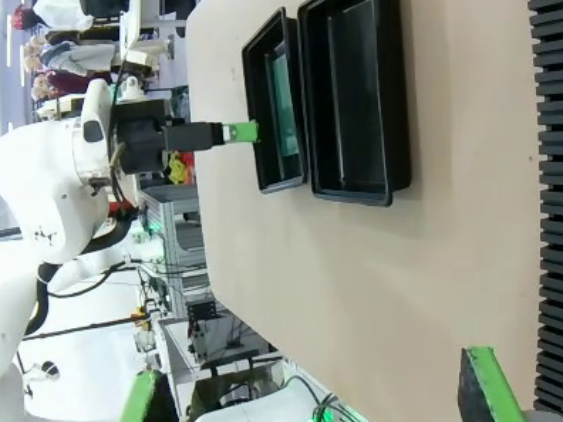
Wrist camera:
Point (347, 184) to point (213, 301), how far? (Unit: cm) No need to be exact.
The distance is about 237 centimeters.

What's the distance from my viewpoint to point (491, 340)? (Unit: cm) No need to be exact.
That's 33 centimeters.

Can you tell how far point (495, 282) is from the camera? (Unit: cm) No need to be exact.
Its depth is about 32 centimeters.

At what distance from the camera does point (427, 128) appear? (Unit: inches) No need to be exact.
About 15 inches from the camera.

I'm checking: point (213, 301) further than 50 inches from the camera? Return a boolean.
True

